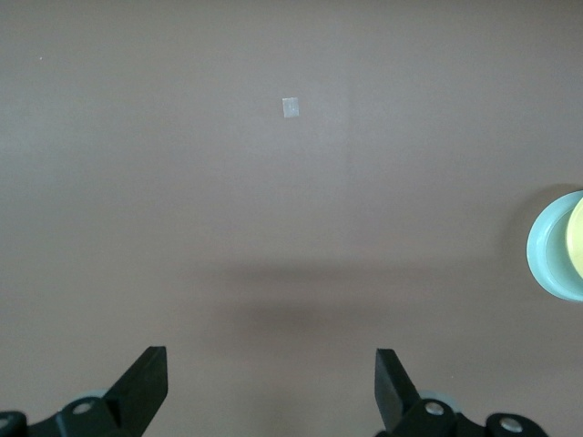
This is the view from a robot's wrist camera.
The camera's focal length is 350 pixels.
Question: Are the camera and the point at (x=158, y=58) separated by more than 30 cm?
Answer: Yes.

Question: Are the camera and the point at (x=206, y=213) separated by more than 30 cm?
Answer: Yes.

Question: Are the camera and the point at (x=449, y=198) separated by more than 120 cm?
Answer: No.

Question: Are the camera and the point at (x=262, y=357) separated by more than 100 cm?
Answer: No.

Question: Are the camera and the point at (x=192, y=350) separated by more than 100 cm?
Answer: No.

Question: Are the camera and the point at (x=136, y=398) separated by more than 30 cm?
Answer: No.

